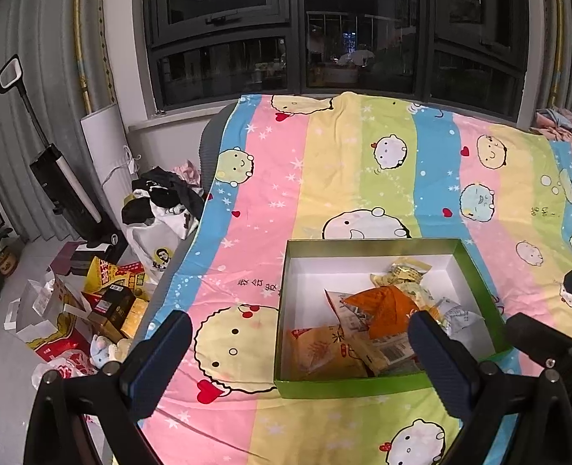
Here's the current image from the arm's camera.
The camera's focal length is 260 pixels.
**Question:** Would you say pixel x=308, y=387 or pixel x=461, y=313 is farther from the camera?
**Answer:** Pixel x=461, y=313 is the farther one.

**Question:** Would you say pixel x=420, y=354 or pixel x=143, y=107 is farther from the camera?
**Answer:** Pixel x=143, y=107 is the farther one.

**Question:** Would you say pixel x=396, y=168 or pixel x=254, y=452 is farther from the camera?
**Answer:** Pixel x=396, y=168 is the farther one.

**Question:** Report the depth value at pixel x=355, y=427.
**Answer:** It's roughly 0.219 meters from the lens.

